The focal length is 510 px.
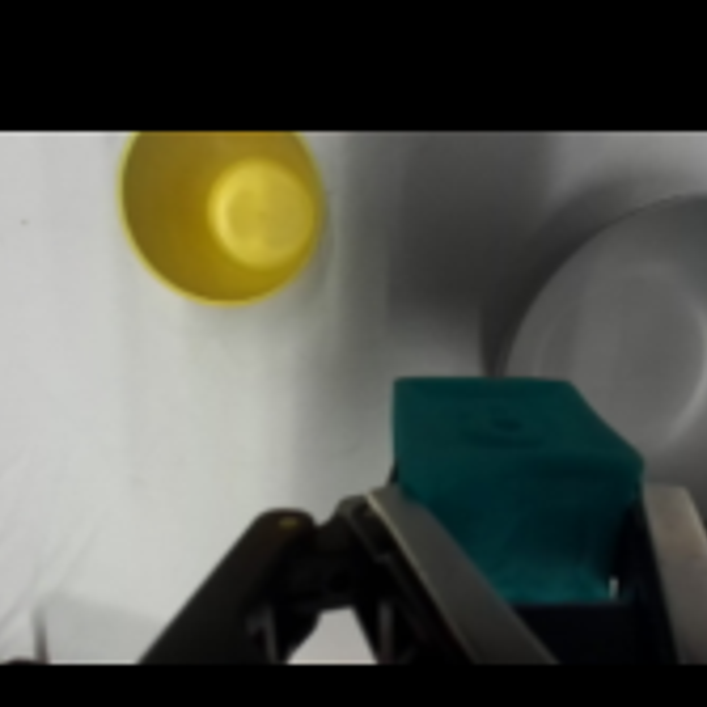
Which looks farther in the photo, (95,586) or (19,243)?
(95,586)

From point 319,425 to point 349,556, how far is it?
0.655 ft

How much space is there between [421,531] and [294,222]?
0.721ft

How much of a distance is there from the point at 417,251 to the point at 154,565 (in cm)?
25.0

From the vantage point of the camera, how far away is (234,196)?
0.281 meters

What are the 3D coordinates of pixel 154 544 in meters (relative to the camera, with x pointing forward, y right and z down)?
(0.317, -0.124, 0.119)

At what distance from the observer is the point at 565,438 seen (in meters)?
0.112

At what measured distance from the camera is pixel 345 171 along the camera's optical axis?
0.280 meters

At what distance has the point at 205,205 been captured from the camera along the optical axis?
27.8cm

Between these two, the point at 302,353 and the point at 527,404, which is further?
the point at 302,353

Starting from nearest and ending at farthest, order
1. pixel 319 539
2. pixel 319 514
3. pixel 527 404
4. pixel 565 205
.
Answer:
pixel 319 539
pixel 527 404
pixel 565 205
pixel 319 514

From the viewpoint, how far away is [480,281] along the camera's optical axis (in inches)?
11.26

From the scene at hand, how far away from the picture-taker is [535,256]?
0.283 meters

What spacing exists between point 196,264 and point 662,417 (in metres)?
0.270

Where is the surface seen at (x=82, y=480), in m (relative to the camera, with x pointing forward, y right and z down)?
(0.311, -0.163, 0.077)

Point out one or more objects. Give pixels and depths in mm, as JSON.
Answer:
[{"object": "bowl", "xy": [692, 357], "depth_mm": 284}, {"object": "cube", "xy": [518, 484], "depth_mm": 105}]

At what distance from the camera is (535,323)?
0.922ft

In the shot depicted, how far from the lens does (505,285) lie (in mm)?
286
